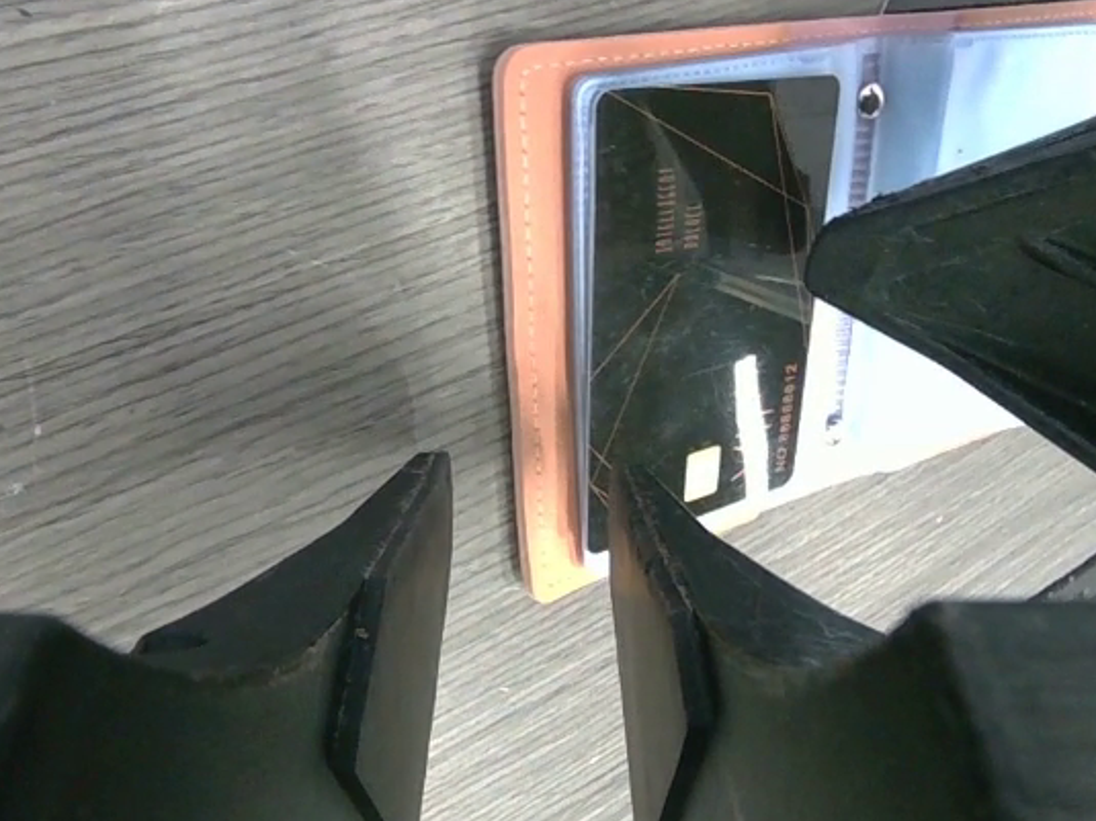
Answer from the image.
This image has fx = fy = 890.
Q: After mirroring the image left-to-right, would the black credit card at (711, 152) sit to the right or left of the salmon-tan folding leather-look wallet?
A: right
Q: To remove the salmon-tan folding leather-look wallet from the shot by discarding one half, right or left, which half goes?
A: right
